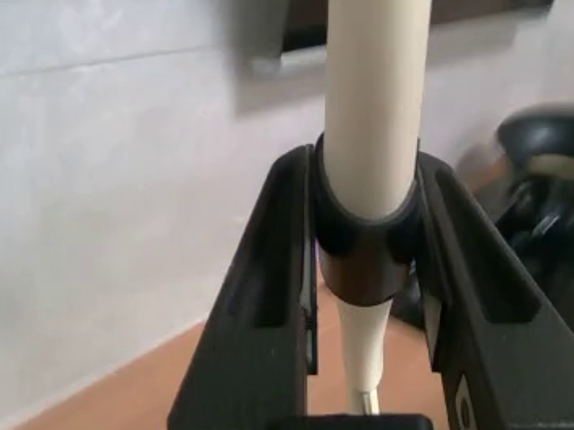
1. In this picture, how far from the camera is point (419, 400) (inches)? Answer in a sentence.
Point (419, 400) appears at a camera distance of 23.8 inches.
2. Along the viewing direction, how far away is point (201, 12) (inches)? Answer in a sentence.
From where the picture was taken, point (201, 12) is about 25.9 inches away.
3. What's the depth of point (156, 257) in this frame (inches)? Answer in a sentence.
Measured from the camera, point (156, 257) is 28.2 inches away.
4. How far apart are point (156, 257) and point (553, 222) in real space, point to point (inches)? Answer in a sentence.
The direct distance between point (156, 257) and point (553, 222) works out to 26.5 inches.
5. Can you tell how much farther the camera is from point (553, 222) than from point (317, 46) (inches)? Answer in a sentence.
The additional distance from the camera to point (553, 222), beyond point (317, 46), is 9.0 inches.
6. What depth would a depth sensor at the camera report for point (71, 227) (inches)? Answer in a sentence.
The camera sees point (71, 227) at a depth of 24.6 inches.
